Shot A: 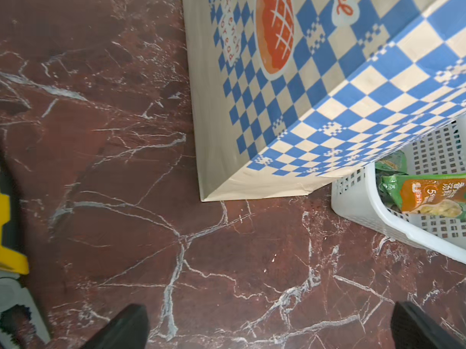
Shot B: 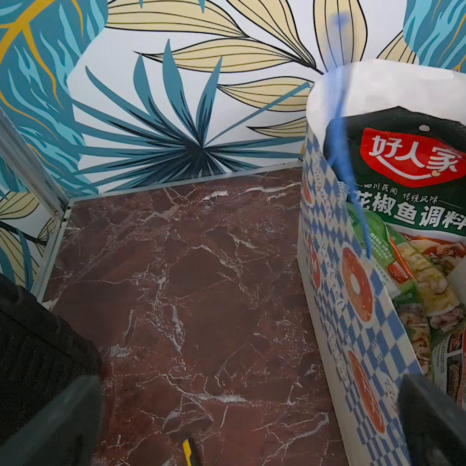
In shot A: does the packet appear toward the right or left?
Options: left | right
right

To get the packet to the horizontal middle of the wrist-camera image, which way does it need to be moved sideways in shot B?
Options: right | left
left

